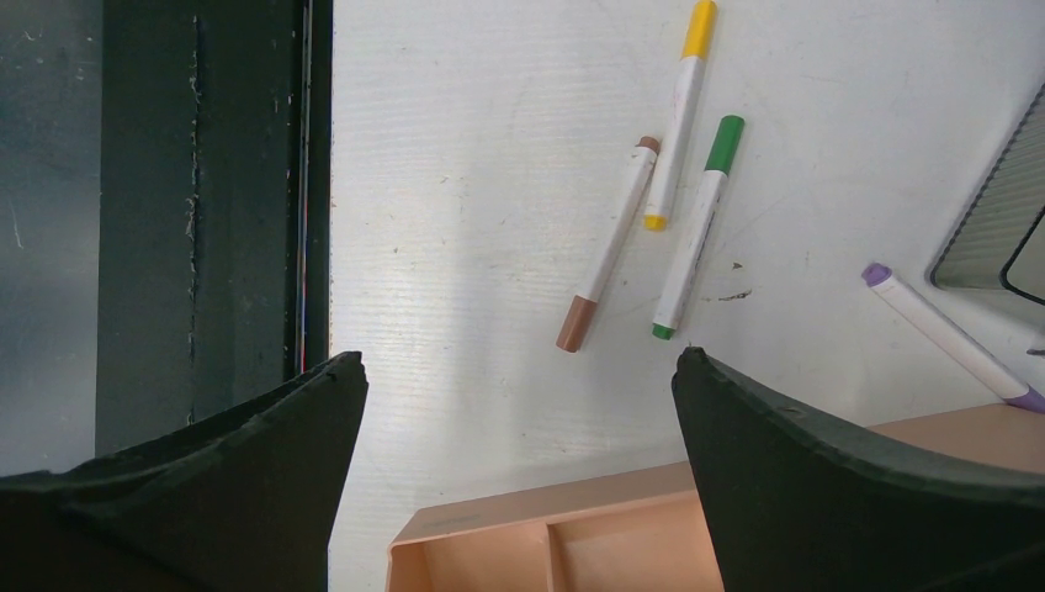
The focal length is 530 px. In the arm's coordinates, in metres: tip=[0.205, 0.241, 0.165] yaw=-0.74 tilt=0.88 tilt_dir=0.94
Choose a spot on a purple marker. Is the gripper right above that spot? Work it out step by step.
Purple marker: pixel (938, 327)
Spot straight below the gripper: (556, 331)
Gap right in the image ≈ 0.198 m
Gap up in the image ≈ 0.002 m
Image right, in the arm's axes = (cos(yaw), sin(yaw)) = (cos(-0.74), sin(-0.74)) = (0.738, -0.674)
Image up, in the arm's axes = (-sin(yaw), cos(yaw)) = (0.674, 0.738)
Move = gap right × image right + gap up × image up = 0.198 × (0.738, -0.674) + 0.002 × (0.674, 0.738) = (0.147, -0.132) m
New position = tip + move = (0.205, 0.241) + (0.147, -0.132) = (0.352, 0.109) m
Distance to move = √(0.147² + (-0.132)²) = 0.198 m
Lined up (within 0.02 m)? 0.198 ≥ 0.02, so no
